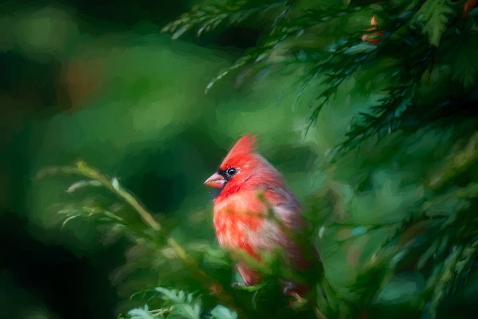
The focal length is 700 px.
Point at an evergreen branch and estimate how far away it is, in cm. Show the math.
Position in the image: (106, 184)
Edges: (45, 169), (160, 225)
Size in the image = sqrt((160 - 45)^2 + (225 - 169)^2) = 128 px
True size ≈ 12.0 cm
Distance = focal length * true size / size in the image = 700 * 12.0 / 128 = 65.6 cm
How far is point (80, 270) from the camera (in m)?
0.767
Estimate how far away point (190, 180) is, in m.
0.750
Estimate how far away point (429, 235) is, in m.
0.531
